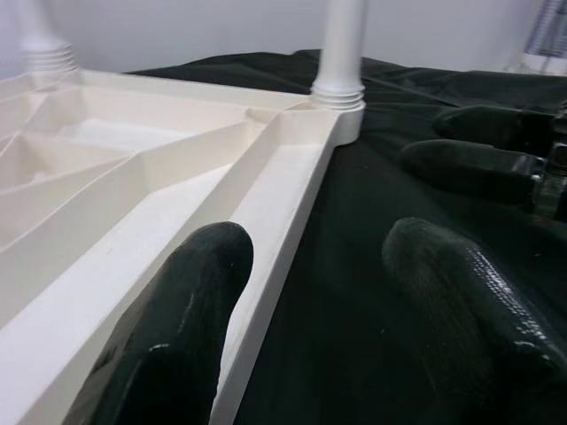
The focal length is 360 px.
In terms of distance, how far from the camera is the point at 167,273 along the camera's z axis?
6.9cm

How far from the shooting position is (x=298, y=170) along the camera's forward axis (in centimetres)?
29.5

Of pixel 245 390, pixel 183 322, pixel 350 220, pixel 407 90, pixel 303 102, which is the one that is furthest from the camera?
pixel 407 90

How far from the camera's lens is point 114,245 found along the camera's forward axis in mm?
212

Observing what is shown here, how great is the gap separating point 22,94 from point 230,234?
0.40 m

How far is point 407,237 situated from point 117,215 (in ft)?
0.65

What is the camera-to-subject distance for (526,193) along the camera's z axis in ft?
0.63

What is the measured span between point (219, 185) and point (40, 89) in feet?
0.94

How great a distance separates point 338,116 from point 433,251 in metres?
0.27

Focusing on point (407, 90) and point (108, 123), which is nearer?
point (108, 123)

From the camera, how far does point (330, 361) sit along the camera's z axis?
0.552ft

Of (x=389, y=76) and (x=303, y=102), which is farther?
(x=389, y=76)

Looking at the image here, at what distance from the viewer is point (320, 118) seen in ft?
1.07

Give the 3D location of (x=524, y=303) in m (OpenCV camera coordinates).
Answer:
(0.041, 0.016, 0.062)

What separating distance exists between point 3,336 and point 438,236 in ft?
0.60

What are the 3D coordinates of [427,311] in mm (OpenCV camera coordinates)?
(30, 22, 77)

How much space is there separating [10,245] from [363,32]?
1.011ft

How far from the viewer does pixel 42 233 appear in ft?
0.59

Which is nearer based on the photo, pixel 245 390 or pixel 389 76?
pixel 245 390

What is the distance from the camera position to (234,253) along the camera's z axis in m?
0.09

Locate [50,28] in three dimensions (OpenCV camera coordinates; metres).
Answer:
(-0.259, -0.200, 0.393)

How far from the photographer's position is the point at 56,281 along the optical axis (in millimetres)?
188

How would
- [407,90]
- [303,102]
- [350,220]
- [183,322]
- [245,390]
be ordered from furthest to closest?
[407,90] > [303,102] > [350,220] > [245,390] > [183,322]
